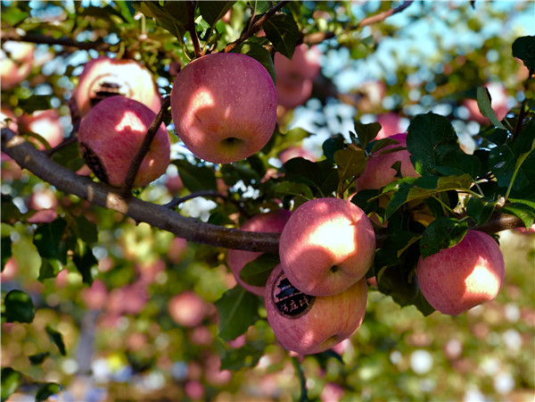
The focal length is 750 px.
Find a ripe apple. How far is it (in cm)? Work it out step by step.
Location: (224, 106)
Endpoints: (220, 53), (227, 163)
Size in pixels = √((227 − 220)² + (163 − 53)²) = 110 px
True size ≈ 7.8 cm
Depth = focal length × true size ÷ size in pixels = 750 × 7.8 ÷ 110 = 53.2 cm
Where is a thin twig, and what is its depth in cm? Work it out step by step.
Location: (144, 147)
Endpoints: (123, 194), (169, 96)
Size in pixels = √((169 − 123)² + (194 − 96)²) = 108 px
True size ≈ 8.3 cm
Depth = focal length × true size ÷ size in pixels = 750 × 8.3 ÷ 108 = 57.6 cm
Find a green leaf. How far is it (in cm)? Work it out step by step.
Location: (236, 312)
Endpoints: (226, 339), (244, 289)
Size in pixels = √((244 − 226)² + (339 − 289)²) = 53 px
True size ≈ 5.3 cm
Depth = focal length × true size ÷ size in pixels = 750 × 5.3 ÷ 53 = 75.0 cm
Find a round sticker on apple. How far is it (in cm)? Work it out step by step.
Location: (290, 298)
Endpoints: (274, 282), (305, 314)
Size in pixels = √((305 − 274)² + (314 − 282)²) = 45 px
True size ≈ 3.5 cm
Depth = focal length × true size ÷ size in pixels = 750 × 3.5 ÷ 45 = 58.3 cm
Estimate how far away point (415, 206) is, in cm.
59.1
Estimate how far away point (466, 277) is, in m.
0.557
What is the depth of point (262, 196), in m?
0.744
